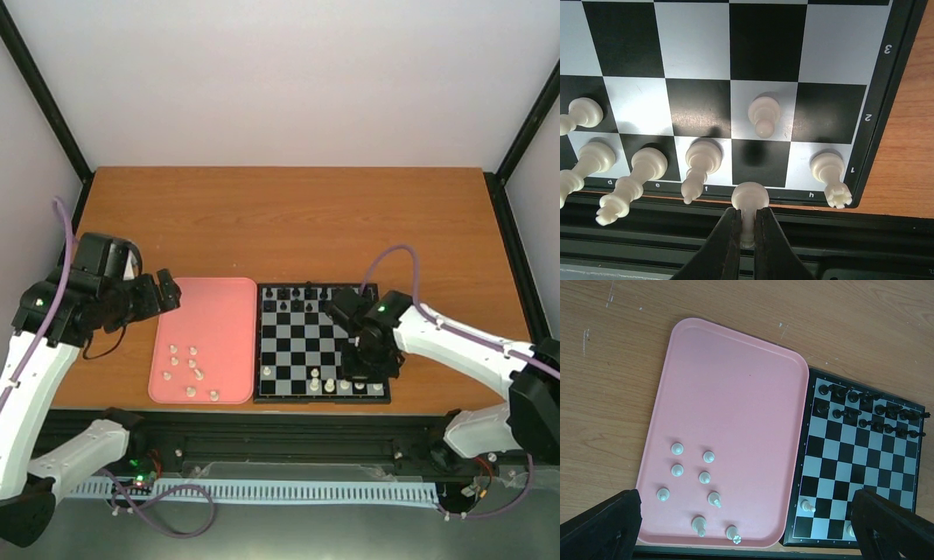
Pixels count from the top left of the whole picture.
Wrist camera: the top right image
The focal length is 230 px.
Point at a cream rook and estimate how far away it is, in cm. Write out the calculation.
Location: (831, 177)
Opposite edges: (820, 153), (846, 205)
Apparent span = √((846 − 820)² + (205 − 153)²) = 58 px
Physical span ≈ 3.0 cm
Depth = focal length × physical span ÷ apparent span = 230 × 3.0 ÷ 58 = 11.9 cm
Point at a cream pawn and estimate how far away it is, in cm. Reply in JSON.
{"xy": [763, 116], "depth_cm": 10.1}
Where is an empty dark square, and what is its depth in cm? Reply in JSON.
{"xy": [759, 159], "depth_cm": 12.8}
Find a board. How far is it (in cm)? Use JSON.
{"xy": [694, 41], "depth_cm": 10.0}
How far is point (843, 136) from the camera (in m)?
0.117
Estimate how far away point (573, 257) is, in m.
0.223
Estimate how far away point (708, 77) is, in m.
0.108
